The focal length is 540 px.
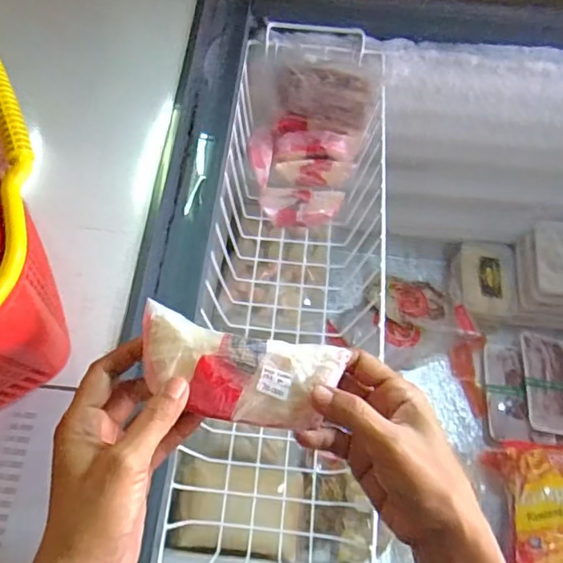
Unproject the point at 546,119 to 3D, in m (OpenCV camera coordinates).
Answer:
(0.426, -0.260, 0.862)

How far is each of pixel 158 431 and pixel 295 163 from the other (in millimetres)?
609

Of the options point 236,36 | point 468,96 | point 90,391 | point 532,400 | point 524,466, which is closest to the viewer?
point 90,391

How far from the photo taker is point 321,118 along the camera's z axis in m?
0.814

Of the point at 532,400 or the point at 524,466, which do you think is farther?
the point at 532,400

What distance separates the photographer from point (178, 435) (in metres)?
0.360

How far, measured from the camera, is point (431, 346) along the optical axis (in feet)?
4.288

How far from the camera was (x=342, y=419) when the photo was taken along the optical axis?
32.7 centimetres

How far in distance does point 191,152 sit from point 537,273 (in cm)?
83.2

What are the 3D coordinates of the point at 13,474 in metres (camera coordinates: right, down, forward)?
(-0.218, 0.156, 0.440)

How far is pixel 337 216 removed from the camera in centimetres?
86.8

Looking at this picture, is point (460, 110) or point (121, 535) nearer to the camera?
point (121, 535)

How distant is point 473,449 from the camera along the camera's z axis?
1.227 m

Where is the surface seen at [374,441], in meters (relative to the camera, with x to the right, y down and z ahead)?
(0.055, 0.095, 0.324)

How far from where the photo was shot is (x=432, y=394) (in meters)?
1.307

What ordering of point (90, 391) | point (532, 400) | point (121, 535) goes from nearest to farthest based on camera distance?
1. point (121, 535)
2. point (90, 391)
3. point (532, 400)

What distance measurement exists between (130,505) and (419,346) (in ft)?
3.600

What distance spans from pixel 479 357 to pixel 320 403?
1077 millimetres

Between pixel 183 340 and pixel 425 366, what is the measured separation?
1.075 m

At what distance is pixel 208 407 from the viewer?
0.331 metres

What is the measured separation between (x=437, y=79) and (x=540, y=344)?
756mm

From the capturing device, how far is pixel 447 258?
1363 mm

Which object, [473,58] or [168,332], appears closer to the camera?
[168,332]
